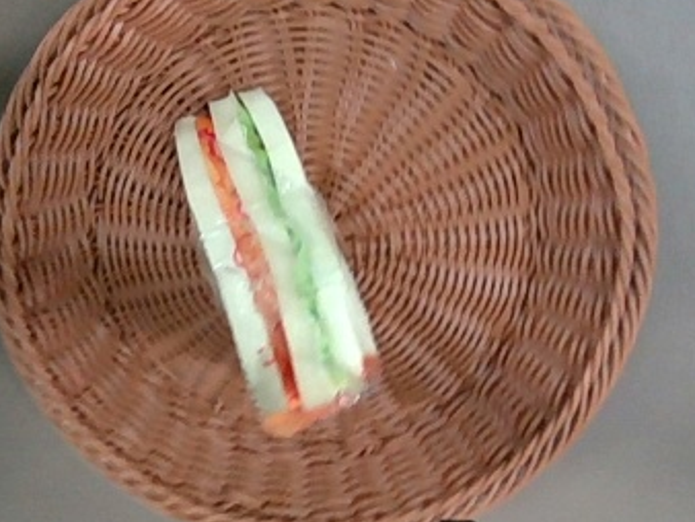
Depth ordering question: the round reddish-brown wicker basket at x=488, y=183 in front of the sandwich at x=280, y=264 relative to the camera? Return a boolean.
False

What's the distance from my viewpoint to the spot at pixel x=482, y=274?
The camera is 39.3 cm from the spot at pixel x=482, y=274.

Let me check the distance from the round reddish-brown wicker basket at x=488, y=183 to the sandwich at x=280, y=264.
About 12.1 cm.

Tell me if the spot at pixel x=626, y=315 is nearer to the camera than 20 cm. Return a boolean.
False

